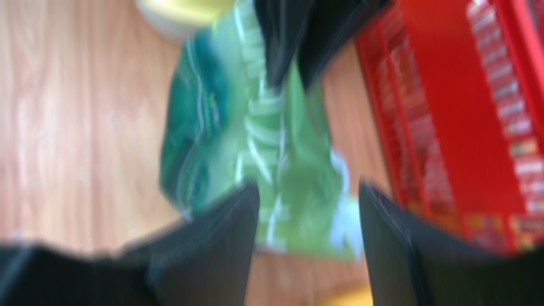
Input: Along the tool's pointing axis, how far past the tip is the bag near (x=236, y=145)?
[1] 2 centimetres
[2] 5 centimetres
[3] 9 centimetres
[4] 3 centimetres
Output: [2] 5 centimetres
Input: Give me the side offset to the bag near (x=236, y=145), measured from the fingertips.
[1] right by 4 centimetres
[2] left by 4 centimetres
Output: [2] left by 4 centimetres
